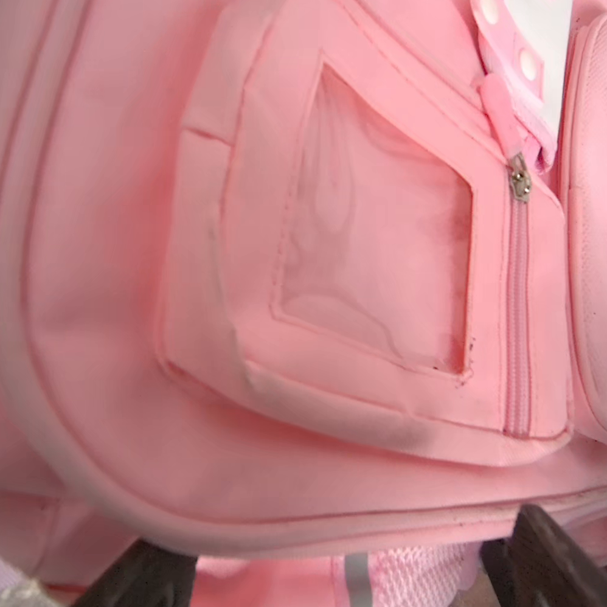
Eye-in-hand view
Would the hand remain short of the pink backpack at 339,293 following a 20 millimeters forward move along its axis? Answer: Yes
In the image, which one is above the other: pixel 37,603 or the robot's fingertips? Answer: The robot's fingertips
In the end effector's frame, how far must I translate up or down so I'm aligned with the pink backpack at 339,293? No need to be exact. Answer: 0.04 meters up
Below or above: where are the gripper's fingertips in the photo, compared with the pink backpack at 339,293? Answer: Below
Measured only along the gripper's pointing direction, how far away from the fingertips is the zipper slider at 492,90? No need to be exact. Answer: 0.10 meters
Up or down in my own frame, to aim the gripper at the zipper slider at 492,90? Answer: Up
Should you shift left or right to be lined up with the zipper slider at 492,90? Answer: Right
